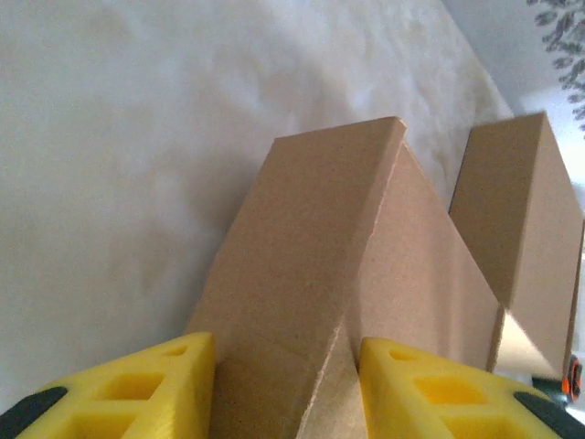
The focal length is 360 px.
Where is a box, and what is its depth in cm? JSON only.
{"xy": [516, 215], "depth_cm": 22.9}
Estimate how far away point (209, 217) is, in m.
0.14
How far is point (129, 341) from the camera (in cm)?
11.8
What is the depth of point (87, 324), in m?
0.11
